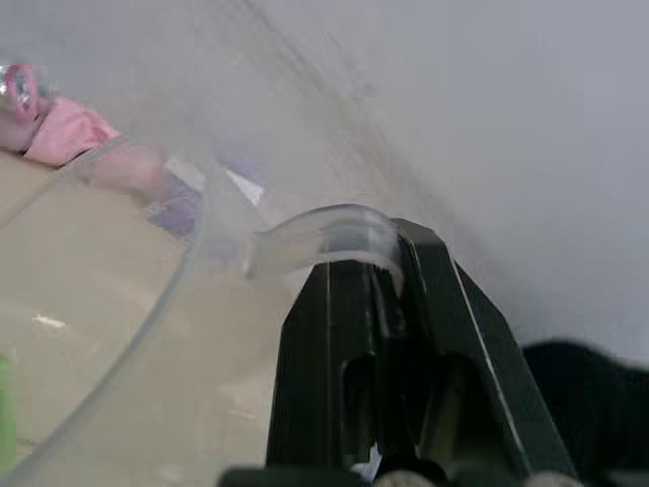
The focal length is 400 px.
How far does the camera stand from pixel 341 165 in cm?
65.1

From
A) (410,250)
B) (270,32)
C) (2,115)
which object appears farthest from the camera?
(270,32)

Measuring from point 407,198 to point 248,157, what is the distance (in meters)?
0.282

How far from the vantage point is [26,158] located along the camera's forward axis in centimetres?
40.1

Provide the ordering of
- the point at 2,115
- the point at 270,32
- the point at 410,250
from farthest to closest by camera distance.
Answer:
the point at 270,32 → the point at 2,115 → the point at 410,250

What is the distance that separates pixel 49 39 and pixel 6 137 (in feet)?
0.564

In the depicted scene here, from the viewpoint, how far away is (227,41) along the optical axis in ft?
1.713

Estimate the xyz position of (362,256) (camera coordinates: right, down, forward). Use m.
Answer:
(0.007, 0.003, 0.071)

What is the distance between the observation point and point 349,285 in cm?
6.5

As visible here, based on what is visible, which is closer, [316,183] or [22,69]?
[22,69]

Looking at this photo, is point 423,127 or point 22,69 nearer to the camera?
point 22,69

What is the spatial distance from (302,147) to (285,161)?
0.035m

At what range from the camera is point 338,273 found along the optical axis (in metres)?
0.068

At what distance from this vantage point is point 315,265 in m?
0.072

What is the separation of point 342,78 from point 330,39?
5.5 centimetres

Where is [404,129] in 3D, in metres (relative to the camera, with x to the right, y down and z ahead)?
(0.122, -0.171, 0.610)

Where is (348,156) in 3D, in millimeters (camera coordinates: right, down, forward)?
(39, -136, 646)

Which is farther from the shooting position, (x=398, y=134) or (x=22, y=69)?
(x=398, y=134)

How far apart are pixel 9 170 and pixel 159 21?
0.254 m

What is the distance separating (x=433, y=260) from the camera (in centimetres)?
6.9

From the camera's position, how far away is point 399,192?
0.692 metres

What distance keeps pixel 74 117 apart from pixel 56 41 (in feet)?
0.485

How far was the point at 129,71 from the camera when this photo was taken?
50.9 centimetres
